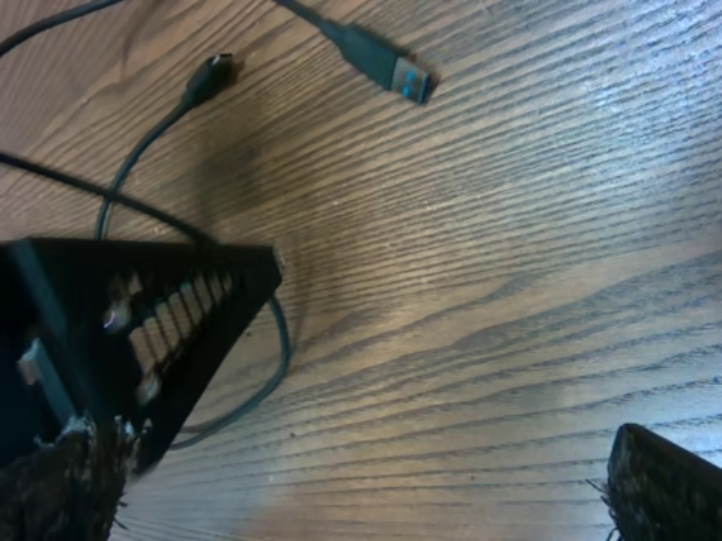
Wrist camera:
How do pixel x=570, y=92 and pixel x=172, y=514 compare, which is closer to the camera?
Pixel x=570, y=92 is in front.
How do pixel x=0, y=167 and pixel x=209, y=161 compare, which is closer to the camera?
Pixel x=209, y=161 is in front.
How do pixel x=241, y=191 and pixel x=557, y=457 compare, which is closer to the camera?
Pixel x=557, y=457 is in front.
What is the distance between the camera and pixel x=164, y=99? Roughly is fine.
That's 26 centimeters.
